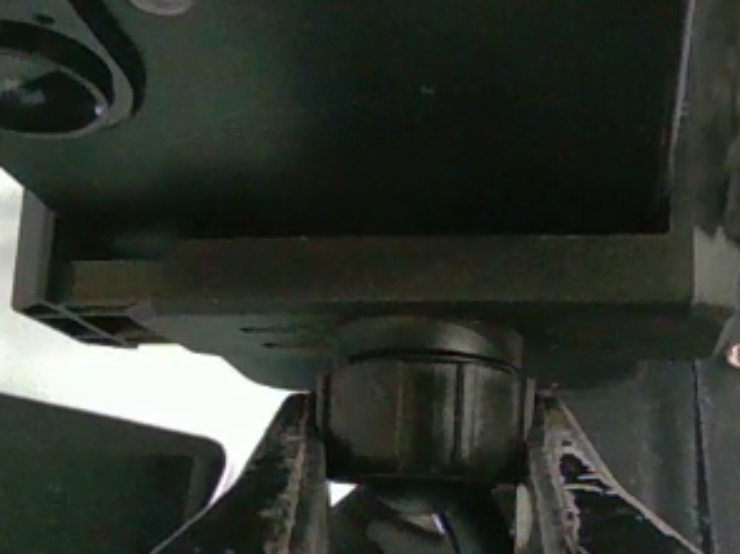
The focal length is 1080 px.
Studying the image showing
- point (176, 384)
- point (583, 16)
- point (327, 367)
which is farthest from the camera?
point (176, 384)

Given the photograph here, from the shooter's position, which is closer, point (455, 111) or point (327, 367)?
point (455, 111)

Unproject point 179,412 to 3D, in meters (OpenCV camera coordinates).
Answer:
(-0.066, 0.048, 0.385)

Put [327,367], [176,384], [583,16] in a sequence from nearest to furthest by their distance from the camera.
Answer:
[583,16]
[327,367]
[176,384]

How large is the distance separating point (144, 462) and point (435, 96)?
30.0 centimetres

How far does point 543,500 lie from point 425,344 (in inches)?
0.90

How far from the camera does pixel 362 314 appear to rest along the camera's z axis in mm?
117

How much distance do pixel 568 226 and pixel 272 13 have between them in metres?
0.039

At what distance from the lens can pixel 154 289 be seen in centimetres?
12.1

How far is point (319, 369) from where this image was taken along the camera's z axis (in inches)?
5.41

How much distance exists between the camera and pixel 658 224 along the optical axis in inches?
4.14

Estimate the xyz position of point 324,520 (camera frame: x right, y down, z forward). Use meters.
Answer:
(-0.004, 0.022, 0.099)

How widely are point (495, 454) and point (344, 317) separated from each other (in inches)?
0.91

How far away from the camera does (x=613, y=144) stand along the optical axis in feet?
0.309

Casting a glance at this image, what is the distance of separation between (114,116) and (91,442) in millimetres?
297

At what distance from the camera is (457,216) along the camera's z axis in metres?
0.107

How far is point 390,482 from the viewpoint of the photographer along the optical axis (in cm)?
10.9

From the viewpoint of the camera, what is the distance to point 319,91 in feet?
0.302

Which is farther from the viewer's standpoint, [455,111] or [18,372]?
[18,372]

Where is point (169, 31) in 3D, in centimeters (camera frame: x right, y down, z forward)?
(-1.6, -2.0, 8.8)

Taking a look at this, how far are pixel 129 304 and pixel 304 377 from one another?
29 millimetres

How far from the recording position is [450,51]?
8.6cm
